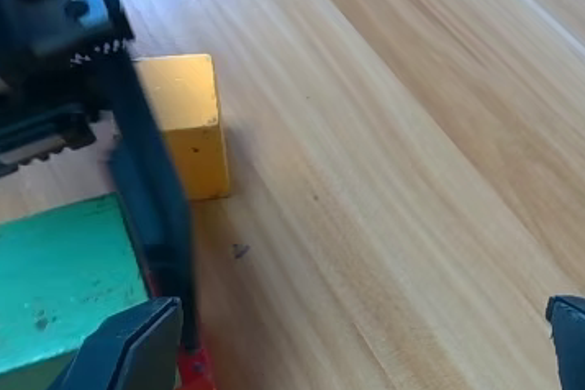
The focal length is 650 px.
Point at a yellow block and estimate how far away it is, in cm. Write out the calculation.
Position in the image: (185, 122)
Endpoints: (173, 56), (199, 201)
Apparent size = √((199 − 173)² + (201 − 56)²) = 147 px
Actual size ≈ 5.6 cm
Depth = focal length × actual size ÷ apparent size = 650 × 5.6 ÷ 147 = 24.8 cm
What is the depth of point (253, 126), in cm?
28.5
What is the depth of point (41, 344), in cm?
14.4
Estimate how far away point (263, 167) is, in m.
0.273
